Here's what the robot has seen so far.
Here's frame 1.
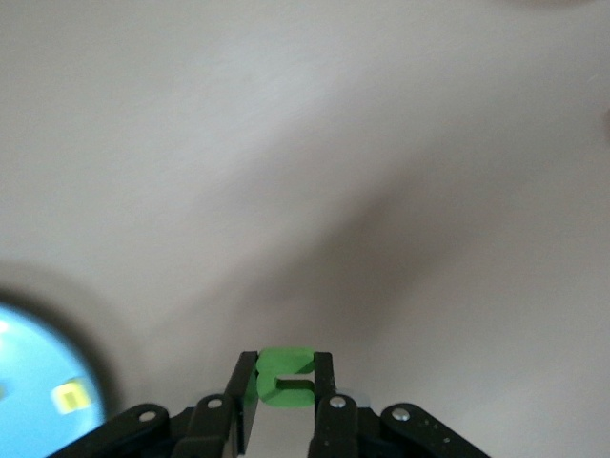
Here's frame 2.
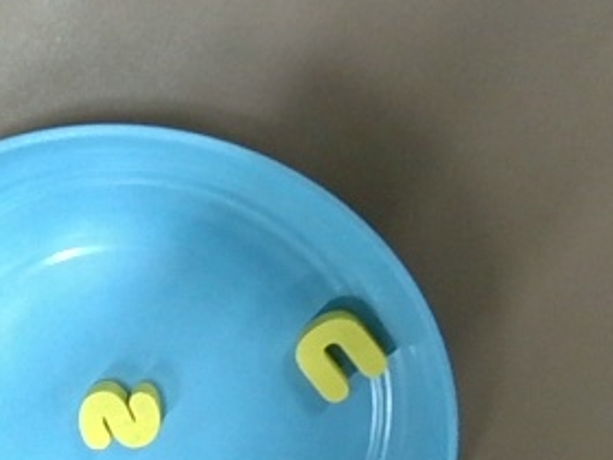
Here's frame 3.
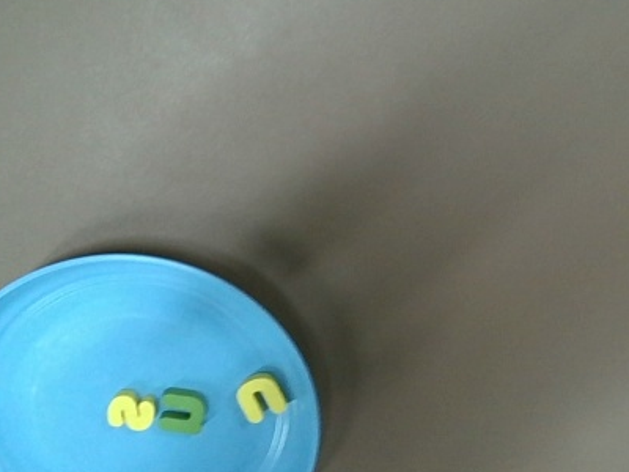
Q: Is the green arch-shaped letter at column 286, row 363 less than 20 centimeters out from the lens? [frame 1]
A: yep
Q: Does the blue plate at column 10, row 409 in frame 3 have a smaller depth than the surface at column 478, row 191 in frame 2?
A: nope
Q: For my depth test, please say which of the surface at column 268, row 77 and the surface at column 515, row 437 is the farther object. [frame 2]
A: surface at column 515, row 437
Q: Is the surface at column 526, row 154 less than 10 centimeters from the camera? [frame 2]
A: nope
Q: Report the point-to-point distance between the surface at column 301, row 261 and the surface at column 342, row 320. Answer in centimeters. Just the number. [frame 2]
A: 2.1
